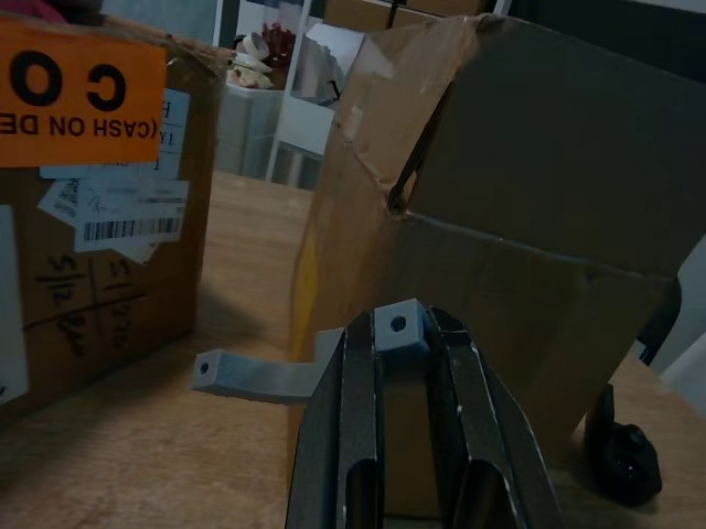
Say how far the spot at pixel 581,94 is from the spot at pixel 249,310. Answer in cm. 30.3 centimeters.
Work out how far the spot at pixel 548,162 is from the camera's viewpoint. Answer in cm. 14.2 centimeters.
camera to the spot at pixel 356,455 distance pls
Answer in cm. 6.5 centimeters.
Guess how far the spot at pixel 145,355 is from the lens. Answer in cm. 28.4 centimeters.
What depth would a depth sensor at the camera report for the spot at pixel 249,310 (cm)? 37.6 centimeters.
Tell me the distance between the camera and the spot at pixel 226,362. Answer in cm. 11.8 centimeters.
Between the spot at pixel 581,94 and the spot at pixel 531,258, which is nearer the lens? The spot at pixel 581,94.
